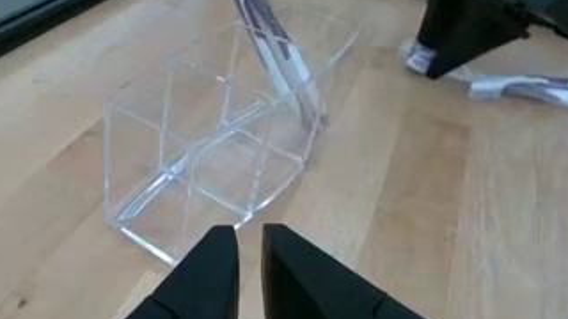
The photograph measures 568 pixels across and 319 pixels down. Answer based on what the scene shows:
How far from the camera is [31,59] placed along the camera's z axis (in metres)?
0.421

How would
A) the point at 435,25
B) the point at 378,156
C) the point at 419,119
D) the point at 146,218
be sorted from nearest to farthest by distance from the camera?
the point at 146,218 < the point at 378,156 < the point at 419,119 < the point at 435,25

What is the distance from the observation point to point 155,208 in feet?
1.046

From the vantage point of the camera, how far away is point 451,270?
1.082 ft

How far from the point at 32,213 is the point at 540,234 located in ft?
0.974

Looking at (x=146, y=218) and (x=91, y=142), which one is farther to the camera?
(x=91, y=142)

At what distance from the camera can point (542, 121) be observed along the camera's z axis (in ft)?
1.615

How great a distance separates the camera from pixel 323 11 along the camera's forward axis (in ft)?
1.987

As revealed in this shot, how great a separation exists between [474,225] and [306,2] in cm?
34.0

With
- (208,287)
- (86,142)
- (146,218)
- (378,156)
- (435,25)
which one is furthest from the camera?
(435,25)

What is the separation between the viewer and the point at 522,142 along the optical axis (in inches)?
18.13

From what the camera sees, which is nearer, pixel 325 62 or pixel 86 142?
pixel 86 142

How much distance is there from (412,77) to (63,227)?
0.337 m

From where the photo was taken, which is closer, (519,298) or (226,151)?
(519,298)

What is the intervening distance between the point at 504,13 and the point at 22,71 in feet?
1.228

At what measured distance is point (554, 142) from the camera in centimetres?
46.9

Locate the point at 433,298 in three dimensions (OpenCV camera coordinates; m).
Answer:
(0.074, 0.071, 0.309)

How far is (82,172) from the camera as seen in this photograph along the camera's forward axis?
32.9 centimetres

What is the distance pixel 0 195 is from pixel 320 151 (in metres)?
0.207

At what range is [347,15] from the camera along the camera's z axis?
0.610 m

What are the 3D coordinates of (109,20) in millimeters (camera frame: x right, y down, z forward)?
(-159, -127, 502)

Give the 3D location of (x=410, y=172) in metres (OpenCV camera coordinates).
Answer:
(0.082, 0.009, 0.399)

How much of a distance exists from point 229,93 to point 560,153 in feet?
0.808
